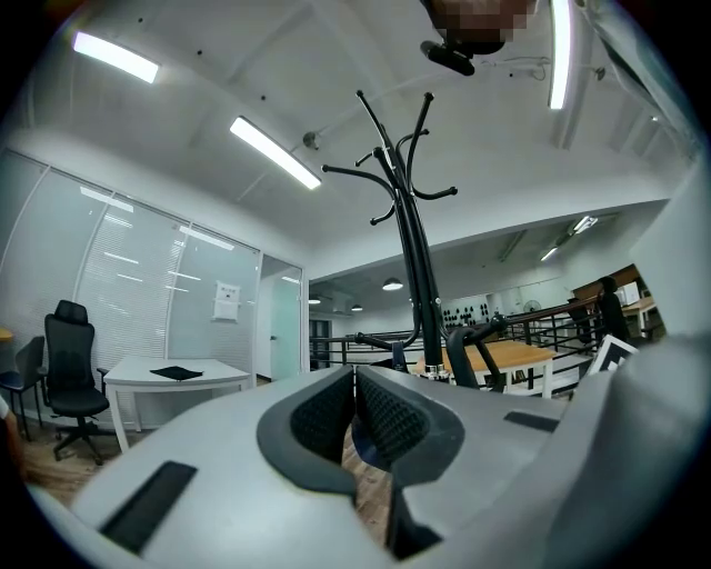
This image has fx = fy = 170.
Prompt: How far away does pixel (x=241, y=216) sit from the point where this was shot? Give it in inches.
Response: 91.8in

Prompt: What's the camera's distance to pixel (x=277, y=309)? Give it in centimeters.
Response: 340.1cm

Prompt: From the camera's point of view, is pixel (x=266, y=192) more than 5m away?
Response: no

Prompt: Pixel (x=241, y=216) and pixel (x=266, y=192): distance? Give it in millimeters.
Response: 553mm

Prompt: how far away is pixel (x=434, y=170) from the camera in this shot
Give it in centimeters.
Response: 233.0cm

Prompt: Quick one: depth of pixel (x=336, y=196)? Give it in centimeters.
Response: 272.4cm

